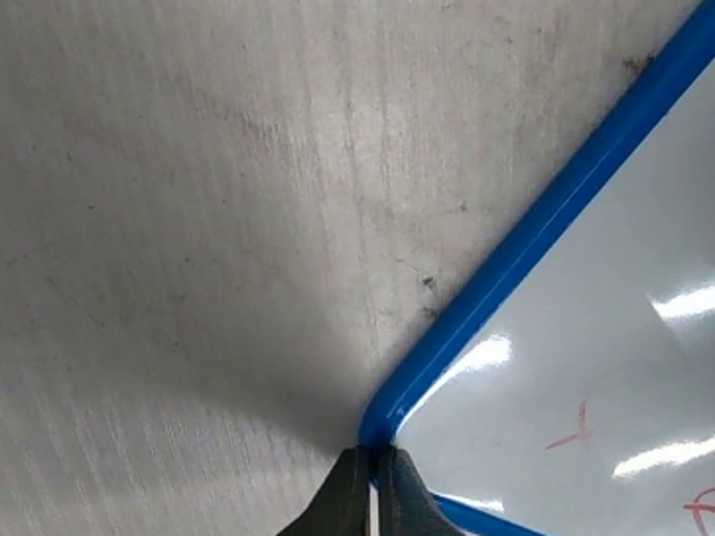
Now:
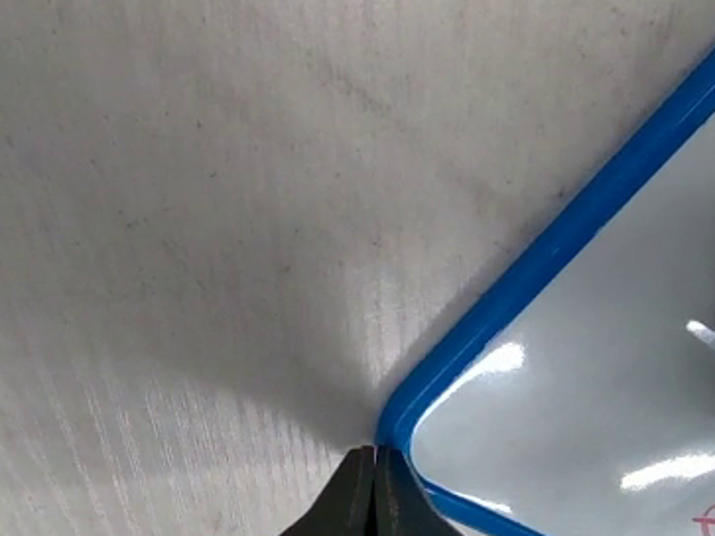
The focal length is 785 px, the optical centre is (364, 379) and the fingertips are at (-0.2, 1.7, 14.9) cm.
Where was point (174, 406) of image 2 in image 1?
[82, 442]
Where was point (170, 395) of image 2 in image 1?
[76, 430]
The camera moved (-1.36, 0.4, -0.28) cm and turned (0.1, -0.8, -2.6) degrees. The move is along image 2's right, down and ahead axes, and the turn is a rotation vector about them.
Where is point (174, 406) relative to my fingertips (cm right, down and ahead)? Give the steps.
Same point in image 1: (82, 442)
Lens distortion: small
Without the rotation = (82, 442) rotated by (-0.1, 0.8, 2.6) degrees = (92, 431)
Disparity in x = 92 − 174 = -82 px
Pixels from centre = 92 − 364 = -272 px
Depth = (focal length × move right − pixels from centre × move ahead) / disparity = (785 × (-1.36) − (-272) × (-0.28)) / (-82) = (-1067.6 − 76.16) / (-82) = -1143.76 / (-82) = 13.9 cm
Right of the camera = (x − centre x) × depth / focal length = (174 − 364) × 13.9 / 785 = -3.4 cm
Down from the camera = (y − centre y) × depth / focal length = (406 − 379) × 13.9 / 785 = 0.5 cm
Offset = (right, down, depth) − fingertips = (-3.4, 0.5, 13.9) − (-0.2, 1.7, 14.9) = (-3.2, -1.2, -1.0) cm
Between the fingers? maybe
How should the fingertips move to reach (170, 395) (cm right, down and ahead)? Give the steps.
Same point in image 1: (76, 430)
Lens distortion: small
Without the rotation = (76, 430) rotated by (-0.1, 0.8, 2.6) degrees = (86, 418)
Disparity in x = 86 − 170 = -84 px
Pixels from centre = 86 − 364 = -278 px
Depth = (focal length × move right − pixels from centre × move ahead) / disparity = (785 × (-1.36) − (-278) × (-0.28)) / (-84) = (-1067.6 − 77.84) / (-84) = -1145.44 / (-84) = 13.6 cm
Right of the camera = (x − centre x) × depth / focal length = (170 − 364) × 13.6 / 785 = -3.4 cm
Down from the camera = (y − centre y) × depth / focal length = (395 − 379) × 13.6 / 785 = 0.3 cm
Offset = (right, down, depth) − fingertips = (-3.4, 0.3, 13.6) − (-0.2, 1.7, 14.9) = (-3.2, -1.4, -1.3) cm
Between the fingers? no
